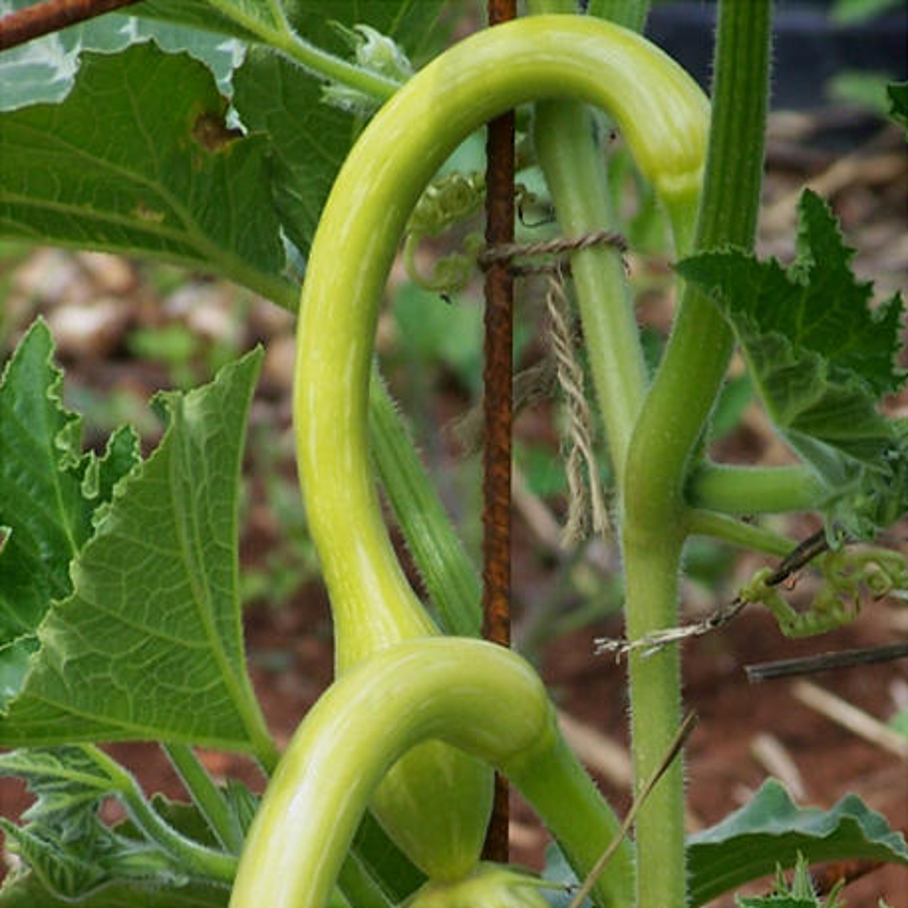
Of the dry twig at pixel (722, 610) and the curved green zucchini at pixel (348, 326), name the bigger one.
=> curved green zucchini
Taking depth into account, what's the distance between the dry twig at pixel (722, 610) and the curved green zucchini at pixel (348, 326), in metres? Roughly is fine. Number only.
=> 0.2
